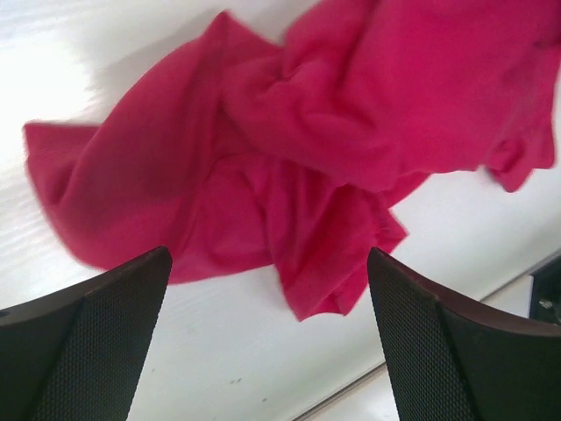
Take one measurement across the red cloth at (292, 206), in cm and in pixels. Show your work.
Physical span ≈ 18.7 cm
Opposite edges: (292, 24), (292, 310)
Span in pixels = 310 − 24 = 286 px
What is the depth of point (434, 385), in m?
0.083
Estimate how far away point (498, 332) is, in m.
0.061
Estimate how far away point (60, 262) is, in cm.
19.6
